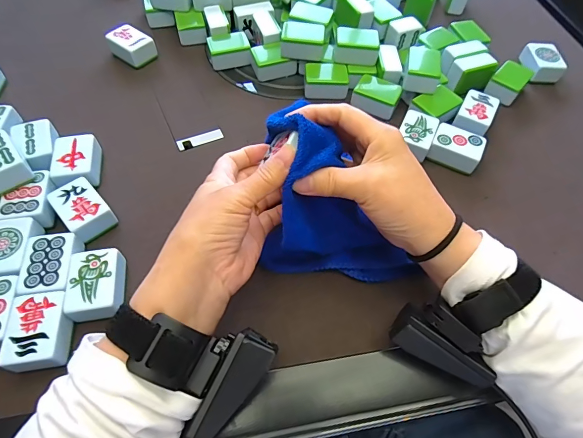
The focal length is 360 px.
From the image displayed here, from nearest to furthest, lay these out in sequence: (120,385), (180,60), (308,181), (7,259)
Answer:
1. (120,385)
2. (308,181)
3. (7,259)
4. (180,60)

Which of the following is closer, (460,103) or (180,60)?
(460,103)

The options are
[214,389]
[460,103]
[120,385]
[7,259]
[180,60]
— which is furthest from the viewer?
[180,60]

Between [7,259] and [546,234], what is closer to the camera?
[7,259]

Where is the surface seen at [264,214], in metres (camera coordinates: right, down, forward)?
(-0.023, -0.004, 0.312)

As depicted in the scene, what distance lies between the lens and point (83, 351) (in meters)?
0.212

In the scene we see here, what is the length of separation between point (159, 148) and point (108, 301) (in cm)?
18.6

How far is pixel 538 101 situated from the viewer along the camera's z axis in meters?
0.465

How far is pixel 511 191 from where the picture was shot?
386 millimetres

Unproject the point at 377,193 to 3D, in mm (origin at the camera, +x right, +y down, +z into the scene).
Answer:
(59, -17, 249)

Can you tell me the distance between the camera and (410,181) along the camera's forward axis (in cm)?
24.9

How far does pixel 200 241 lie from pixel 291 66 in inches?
12.66

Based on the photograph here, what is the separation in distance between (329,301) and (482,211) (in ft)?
0.647

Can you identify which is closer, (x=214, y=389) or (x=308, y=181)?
(x=214, y=389)

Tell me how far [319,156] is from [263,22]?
0.300m

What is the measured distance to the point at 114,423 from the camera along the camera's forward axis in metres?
0.196

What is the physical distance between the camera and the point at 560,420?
0.238 meters

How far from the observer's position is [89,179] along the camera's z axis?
0.351 meters

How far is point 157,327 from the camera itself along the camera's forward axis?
211mm

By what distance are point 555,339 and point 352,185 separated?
162mm

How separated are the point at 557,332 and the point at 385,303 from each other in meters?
0.120

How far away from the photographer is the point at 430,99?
16.62 inches

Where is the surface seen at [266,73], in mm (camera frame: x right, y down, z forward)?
(-32, -185, 465)
